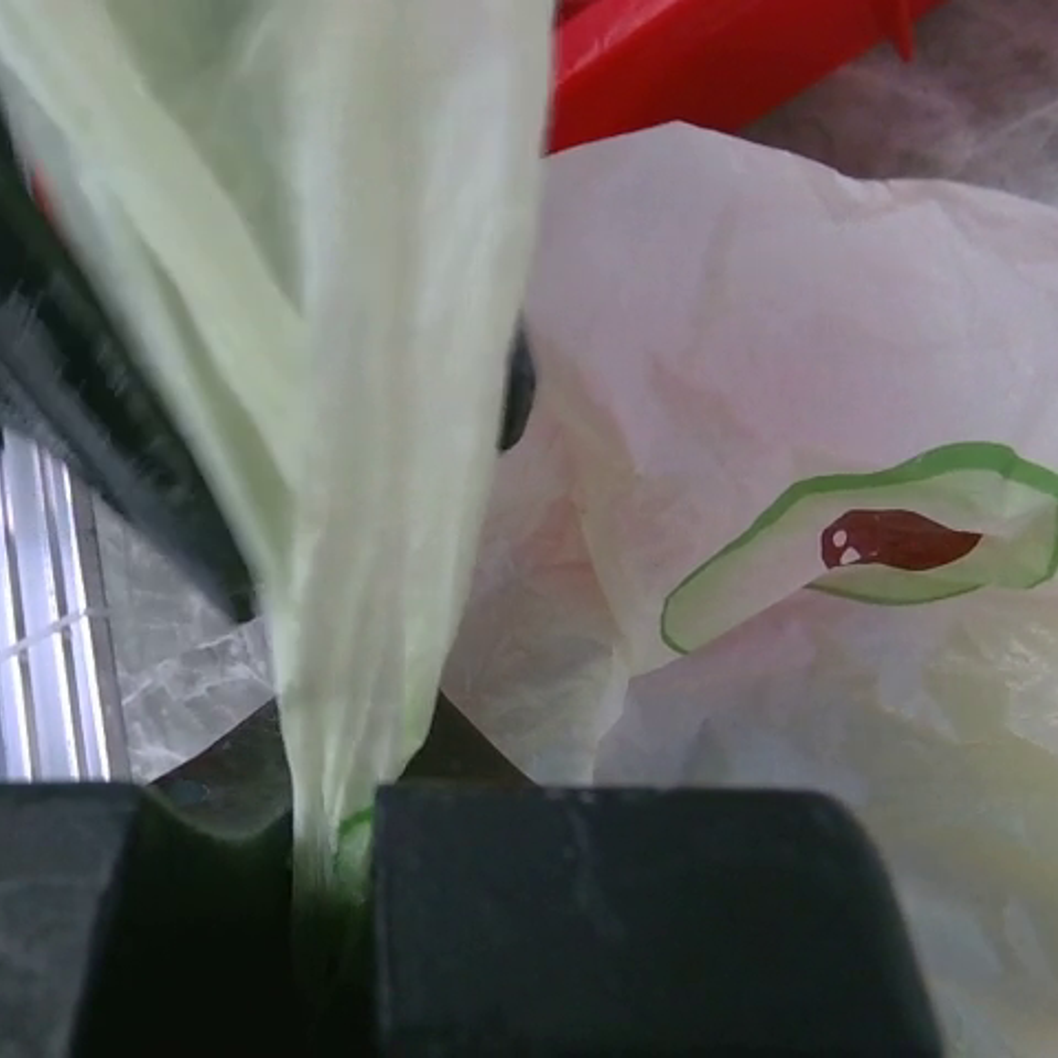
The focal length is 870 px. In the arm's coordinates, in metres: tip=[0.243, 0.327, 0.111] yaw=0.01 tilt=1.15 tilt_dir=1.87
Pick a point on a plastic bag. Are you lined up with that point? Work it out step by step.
Plastic bag: at (792, 486)
Spot straight below the gripper: (589, 653)
Error right in the picture ≈ 0.066 m
Error up in the picture ≈ 0.020 m
Picture right, in the arm's axes = (cos(yaw), sin(yaw)) = (cos(0.01), sin(0.01)) = (1.000, 0.010)
Picture up, in the arm's axes = (-sin(yaw), cos(yaw)) = (-0.010, 1.000)
Move = error right * picture right + error up * picture up = 0.066 * (1.000, 0.010) + 0.020 * (-0.010, 1.000) = (0.066, 0.021) m
Goal = tip + move = (0.243, 0.327) + (0.066, 0.021) = (0.309, 0.348) m
Length of the move = sqrt(0.066^2 + 0.021^2) = 0.069 m
Lined up (within 0.02 m)? 0.069 >= 0.02, so no
